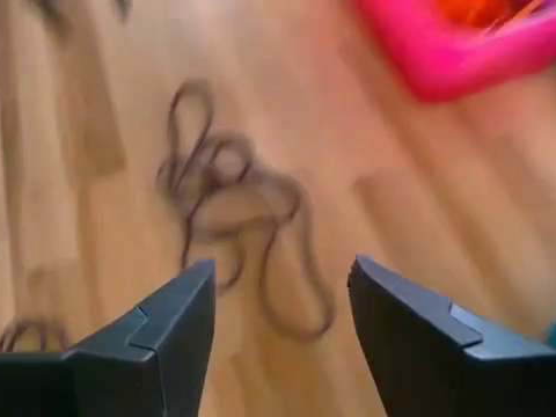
Operator: From the wrist camera view, how far is the pink basket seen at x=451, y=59 from the fingertips? Give it in centimetres.
Robot: roughly 17.8 centimeters
